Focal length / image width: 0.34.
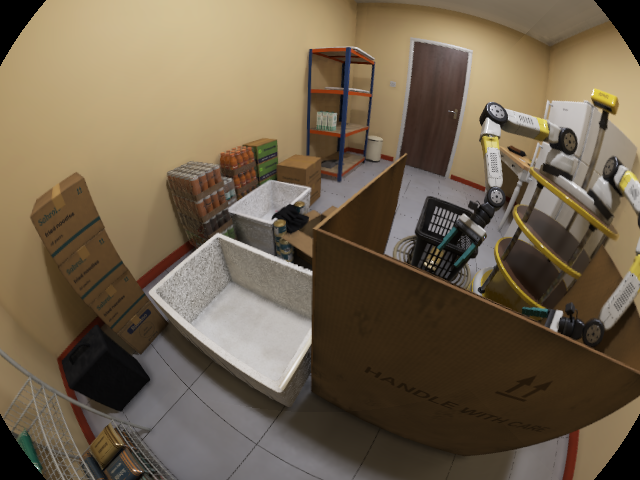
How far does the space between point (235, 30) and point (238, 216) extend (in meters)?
1.388

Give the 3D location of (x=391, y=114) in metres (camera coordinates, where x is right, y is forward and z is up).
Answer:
(1.081, 2.825, 1.898)

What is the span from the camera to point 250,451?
0.545 meters

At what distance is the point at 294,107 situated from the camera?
193.1 centimetres

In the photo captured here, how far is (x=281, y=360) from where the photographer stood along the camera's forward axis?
0.872 meters

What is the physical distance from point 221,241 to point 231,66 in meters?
1.249

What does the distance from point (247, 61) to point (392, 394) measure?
2.015 metres

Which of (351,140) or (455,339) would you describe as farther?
(351,140)

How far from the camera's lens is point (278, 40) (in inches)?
52.09

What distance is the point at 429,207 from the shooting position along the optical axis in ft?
3.732

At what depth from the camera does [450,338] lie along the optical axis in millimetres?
220

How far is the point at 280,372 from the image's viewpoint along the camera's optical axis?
0.826 meters

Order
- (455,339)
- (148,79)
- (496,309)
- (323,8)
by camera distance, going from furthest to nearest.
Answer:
(323,8), (148,79), (455,339), (496,309)

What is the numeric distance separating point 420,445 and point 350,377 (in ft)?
2.095

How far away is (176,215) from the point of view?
4.127 feet

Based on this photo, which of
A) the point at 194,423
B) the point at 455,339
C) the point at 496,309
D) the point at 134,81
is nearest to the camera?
the point at 496,309

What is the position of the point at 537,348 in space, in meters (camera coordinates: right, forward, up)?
(0.260, 0.145, -0.130)

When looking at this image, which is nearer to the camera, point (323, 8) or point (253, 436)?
point (253, 436)

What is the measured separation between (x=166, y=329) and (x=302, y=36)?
8.760 feet

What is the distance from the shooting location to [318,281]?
1.006 feet

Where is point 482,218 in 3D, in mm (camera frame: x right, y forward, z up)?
(531, 578, 70)

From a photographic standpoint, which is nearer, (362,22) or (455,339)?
(455,339)

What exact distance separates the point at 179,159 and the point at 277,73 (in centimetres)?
115.8
